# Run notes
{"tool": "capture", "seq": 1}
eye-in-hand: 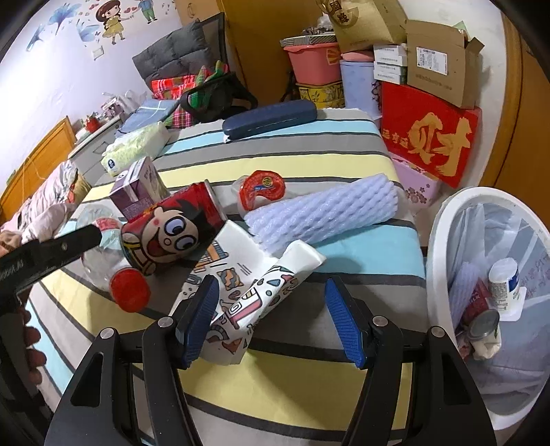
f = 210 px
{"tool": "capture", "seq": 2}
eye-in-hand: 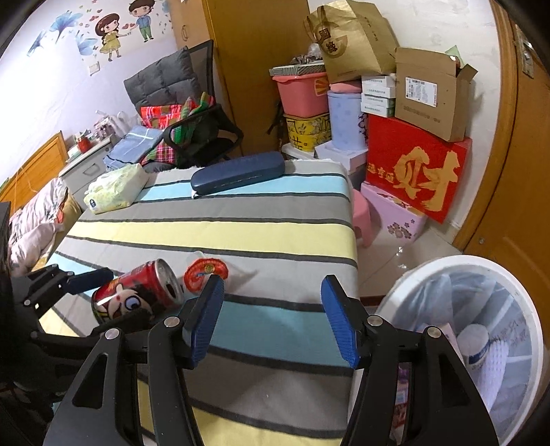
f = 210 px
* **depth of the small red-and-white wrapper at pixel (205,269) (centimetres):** 16.4
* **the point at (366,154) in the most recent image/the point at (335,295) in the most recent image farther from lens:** point at (366,154) in the most recent image
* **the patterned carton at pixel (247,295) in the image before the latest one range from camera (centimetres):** 9.8
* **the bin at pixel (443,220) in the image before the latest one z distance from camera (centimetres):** 12.9
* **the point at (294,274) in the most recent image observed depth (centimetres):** 18.9
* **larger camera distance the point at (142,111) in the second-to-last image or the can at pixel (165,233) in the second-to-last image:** point at (142,111) in the second-to-last image
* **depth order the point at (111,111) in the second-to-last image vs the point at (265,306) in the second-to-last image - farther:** point at (111,111) in the second-to-last image
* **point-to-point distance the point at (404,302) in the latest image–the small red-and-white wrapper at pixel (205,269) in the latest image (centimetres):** 16.8
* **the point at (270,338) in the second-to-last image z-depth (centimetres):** 11.6
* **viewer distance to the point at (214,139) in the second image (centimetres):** 80.9
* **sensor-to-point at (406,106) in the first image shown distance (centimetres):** 54.4
